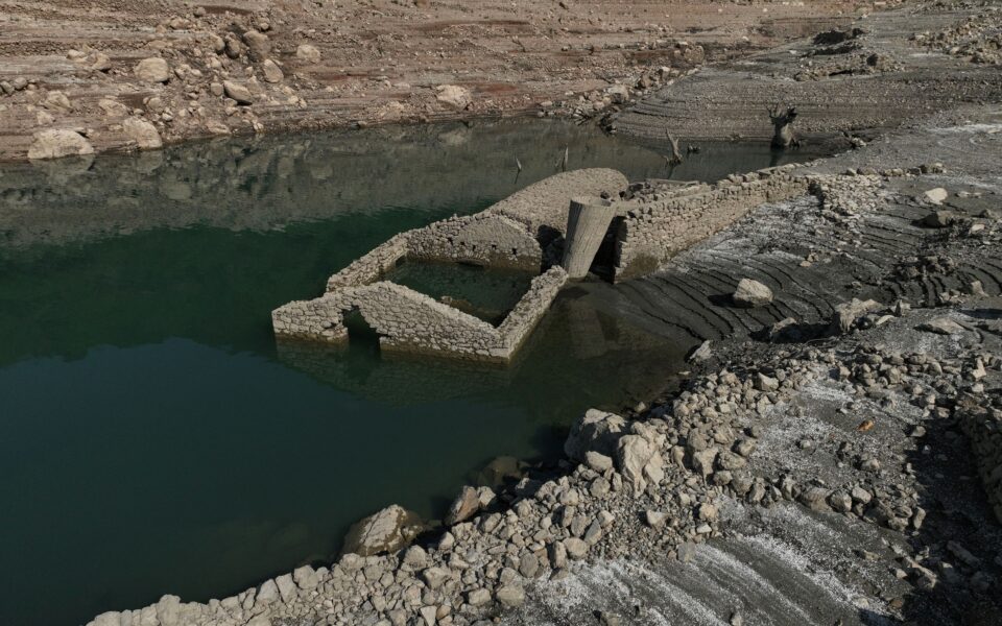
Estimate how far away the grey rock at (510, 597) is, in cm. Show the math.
Edge pixels: (494, 595), (525, 595)
True span ≈ 38.5 cm
Span in the image = 525 - 494 = 31 px
Focal length ≈ 650 px
Distance from the camera = focal length × true span / span in the image = 650 × 38.5 / 31 = 807.3 cm
